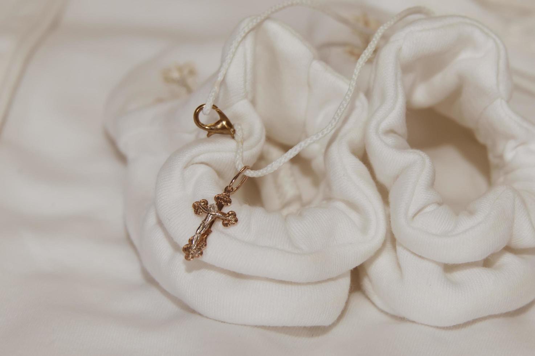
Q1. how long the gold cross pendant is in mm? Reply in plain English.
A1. The physical length of the gold cross pendant comes to roughly 23 millimetres.

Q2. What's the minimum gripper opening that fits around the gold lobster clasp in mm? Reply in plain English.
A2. Measured across, the gold lobster clasp comes to 7 millimetres.

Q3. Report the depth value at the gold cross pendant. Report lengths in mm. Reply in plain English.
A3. In camera coordinates, the gold cross pendant has a depth of 170 millimetres.

